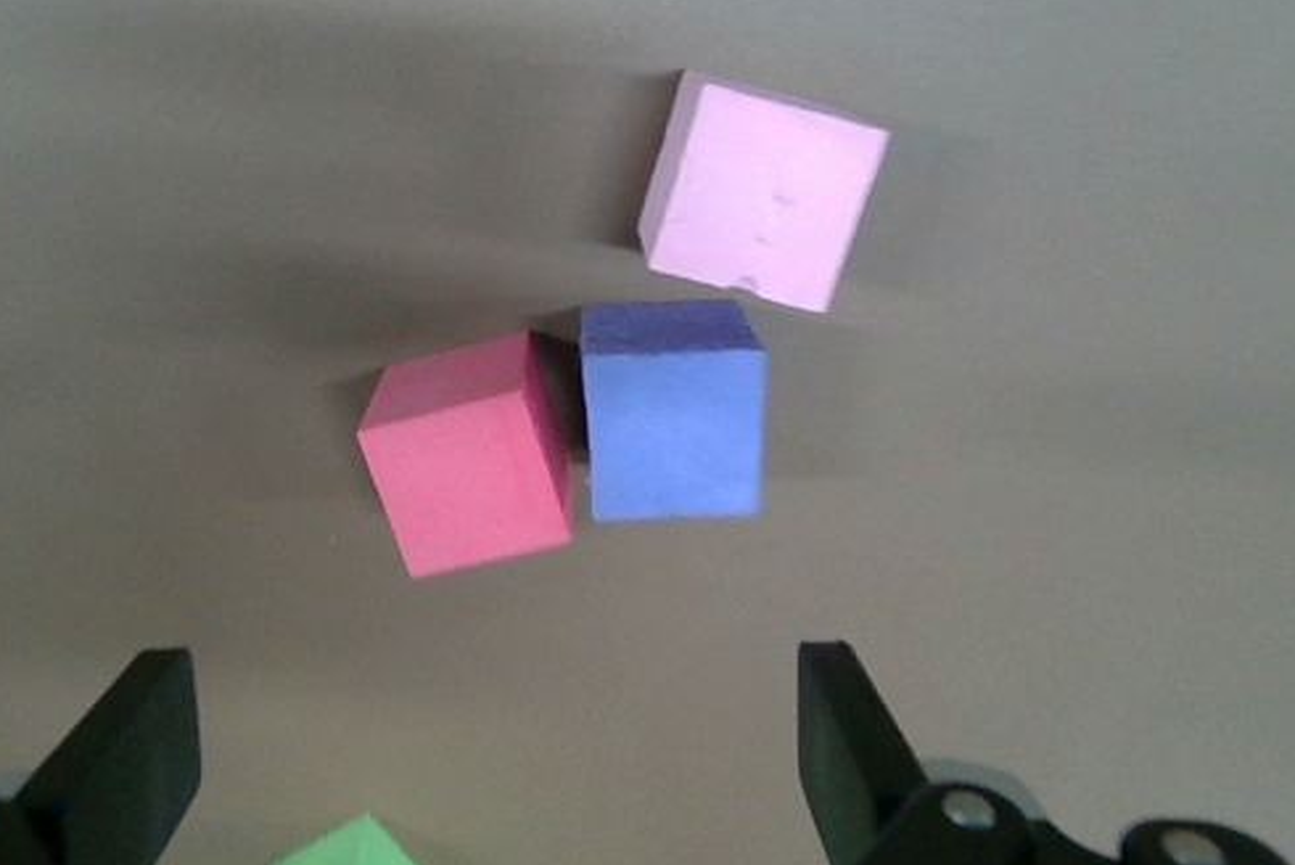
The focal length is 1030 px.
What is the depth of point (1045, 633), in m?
0.437
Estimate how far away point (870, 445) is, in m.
0.411
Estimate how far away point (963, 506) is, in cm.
41.9
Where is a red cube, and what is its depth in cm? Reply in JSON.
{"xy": [466, 453], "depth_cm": 35.1}
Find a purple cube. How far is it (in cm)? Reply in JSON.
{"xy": [767, 197], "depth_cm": 32.4}
